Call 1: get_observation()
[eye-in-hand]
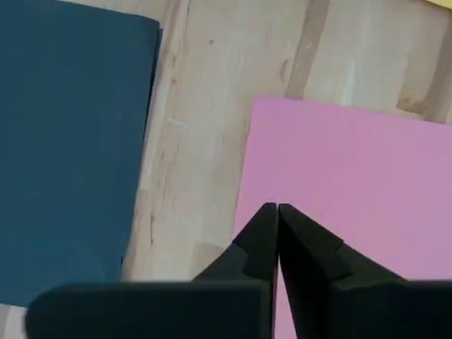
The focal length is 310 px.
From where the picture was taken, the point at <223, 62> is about 9.3 in away.
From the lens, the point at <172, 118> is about 9.4 in away.
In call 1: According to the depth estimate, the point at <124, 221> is 9.6 in from the camera.
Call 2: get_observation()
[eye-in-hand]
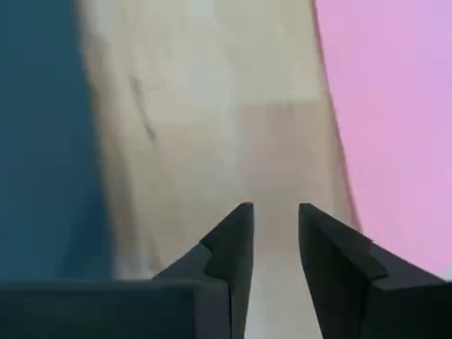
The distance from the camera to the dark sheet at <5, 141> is 4.5 in.
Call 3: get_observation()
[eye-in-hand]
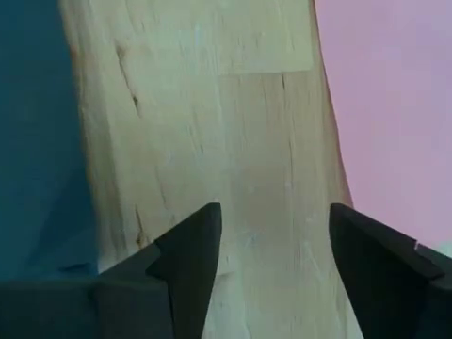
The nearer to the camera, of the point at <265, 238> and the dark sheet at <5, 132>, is the dark sheet at <5, 132>.
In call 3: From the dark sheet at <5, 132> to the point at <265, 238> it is 3.9 in.
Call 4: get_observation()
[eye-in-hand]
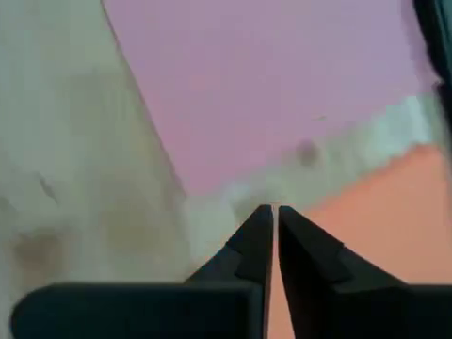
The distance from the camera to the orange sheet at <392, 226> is 11.2 in.
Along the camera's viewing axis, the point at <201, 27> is 8.4 in out.
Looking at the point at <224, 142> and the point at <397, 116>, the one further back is the point at <397, 116>.
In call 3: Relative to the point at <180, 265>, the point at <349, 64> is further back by 2.6 in.
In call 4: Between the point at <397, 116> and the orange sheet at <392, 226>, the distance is 4.3 in.
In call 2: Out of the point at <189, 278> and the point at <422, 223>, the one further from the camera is the point at <422, 223>.
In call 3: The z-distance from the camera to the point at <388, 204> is 5.5 in.
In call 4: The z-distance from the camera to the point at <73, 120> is 7.1 in.
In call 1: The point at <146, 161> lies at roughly 9.5 in from the camera.
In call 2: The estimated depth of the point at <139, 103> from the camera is 4.9 in.
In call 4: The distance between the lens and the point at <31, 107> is 6.8 in.
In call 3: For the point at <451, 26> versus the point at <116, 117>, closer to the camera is the point at <116, 117>.
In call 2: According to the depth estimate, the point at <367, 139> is 5.5 in from the camera.
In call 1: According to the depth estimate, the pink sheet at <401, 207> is 9.4 in from the camera.
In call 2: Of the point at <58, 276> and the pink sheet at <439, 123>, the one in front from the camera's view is the point at <58, 276>.
